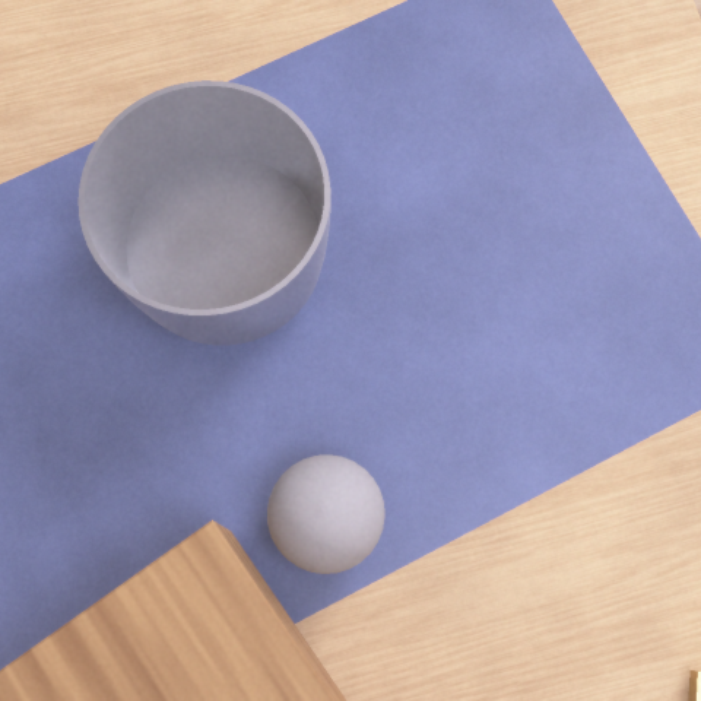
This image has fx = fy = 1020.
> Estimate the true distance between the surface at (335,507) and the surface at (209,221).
134 mm
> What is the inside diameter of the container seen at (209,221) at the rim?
85 mm
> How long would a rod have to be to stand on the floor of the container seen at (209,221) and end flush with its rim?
52 mm
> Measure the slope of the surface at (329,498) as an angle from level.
10 degrees
